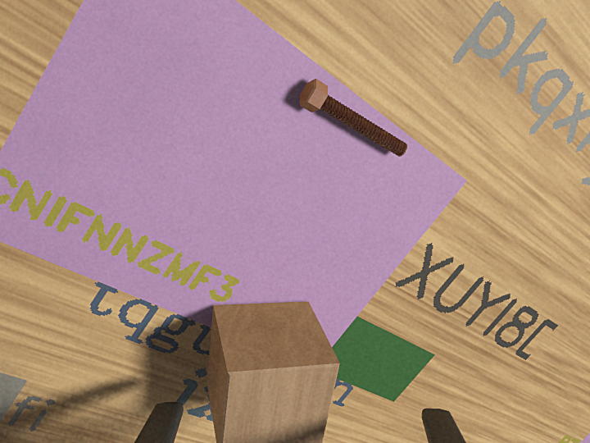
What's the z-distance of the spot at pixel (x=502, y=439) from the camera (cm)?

20.6cm.

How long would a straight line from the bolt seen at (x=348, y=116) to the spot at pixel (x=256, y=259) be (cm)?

4.6cm.

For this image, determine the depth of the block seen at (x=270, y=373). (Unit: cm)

11.9cm.

